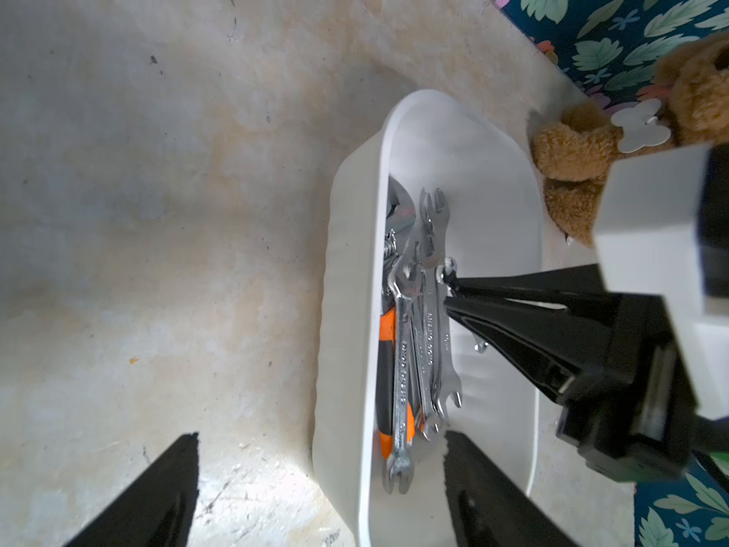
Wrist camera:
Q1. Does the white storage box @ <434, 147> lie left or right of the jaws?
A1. right

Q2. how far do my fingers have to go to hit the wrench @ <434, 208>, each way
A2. right 0.084 m, up 0.020 m, forward 0.183 m

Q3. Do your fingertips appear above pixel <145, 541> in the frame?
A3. yes

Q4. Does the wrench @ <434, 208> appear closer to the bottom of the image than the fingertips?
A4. no

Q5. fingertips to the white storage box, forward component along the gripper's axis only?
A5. 0.155 m

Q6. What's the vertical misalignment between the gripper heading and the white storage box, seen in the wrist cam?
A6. up 0.067 m

